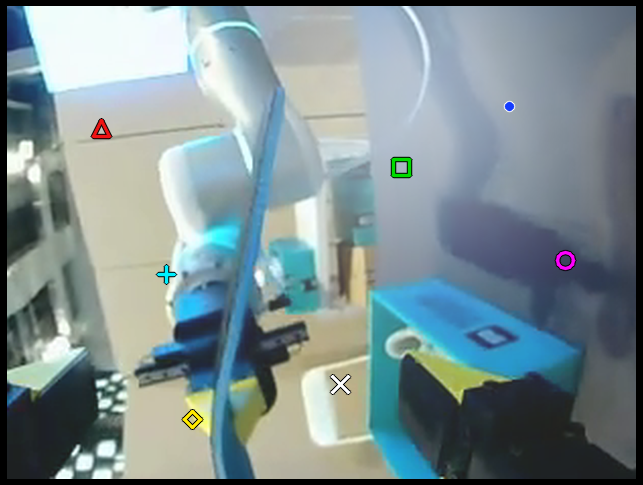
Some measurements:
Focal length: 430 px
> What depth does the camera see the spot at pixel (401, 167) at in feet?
2.8
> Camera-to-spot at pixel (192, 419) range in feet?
8.1
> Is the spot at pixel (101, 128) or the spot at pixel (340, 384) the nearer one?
spot at pixel (101, 128)
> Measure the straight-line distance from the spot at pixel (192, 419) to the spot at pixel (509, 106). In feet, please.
8.4
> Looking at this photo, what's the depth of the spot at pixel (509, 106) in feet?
1.7
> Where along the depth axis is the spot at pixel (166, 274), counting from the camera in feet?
7.9
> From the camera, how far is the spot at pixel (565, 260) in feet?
1.5
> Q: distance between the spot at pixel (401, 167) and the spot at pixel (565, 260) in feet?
1.5
